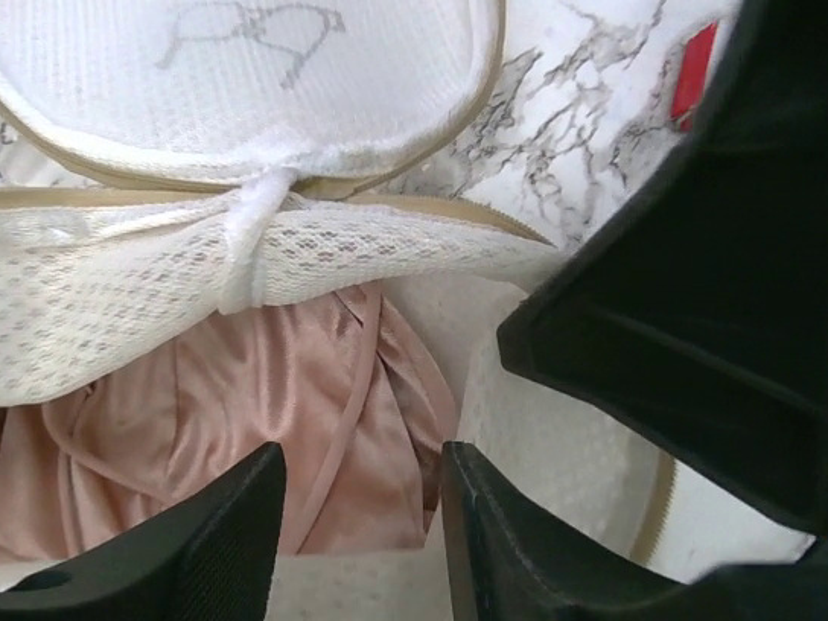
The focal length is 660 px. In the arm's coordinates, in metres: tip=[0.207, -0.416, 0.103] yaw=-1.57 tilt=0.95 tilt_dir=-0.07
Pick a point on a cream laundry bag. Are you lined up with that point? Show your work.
Cream laundry bag: at (251, 239)
Spot straight below the gripper: (351, 447)
Error right in the image: about -0.023 m
Error up in the image: about 0.045 m
Image right, in the arm's axes = (cos(yaw), sin(yaw)) = (cos(-1.57), sin(-1.57)) = (0.001, -1.000)
Image up, in the arm's axes = (-sin(yaw), cos(yaw)) = (1.000, 0.001)
Move = error right * image right + error up * image up = -0.023 * (0.001, -1.000) + 0.045 * (1.000, 0.001) = (0.045, 0.023) m
New position = tip + move = (0.207, -0.416) + (0.045, 0.023) = (0.252, -0.393) m
Distance to move = sqrt(0.045^2 + 0.023^2) = 0.051 m
Lined up (within 0.02 m)? 0.051 >= 0.02, so no
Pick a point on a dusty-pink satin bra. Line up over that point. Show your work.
Dusty-pink satin bra: at (309, 376)
Spot straight below the gripper: (351, 447)
Error right in the image: about -0.013 m
Error up in the image: about 0.021 m
Image right, in the arm's axes = (cos(yaw), sin(yaw)) = (cos(-1.57), sin(-1.57)) = (0.001, -1.000)
Image up, in the arm's axes = (-sin(yaw), cos(yaw)) = (1.000, 0.001)
Move = error right * image right + error up * image up = -0.013 * (0.001, -1.000) + 0.021 * (1.000, 0.001) = (0.021, 0.013) m
New position = tip + move = (0.207, -0.416) + (0.021, 0.013) = (0.228, -0.403) m
Distance to move = sqrt(0.021^2 + 0.013^2) = 0.025 m
Lined up before the move (within 0.02 m)? 0.025 >= 0.02, so no
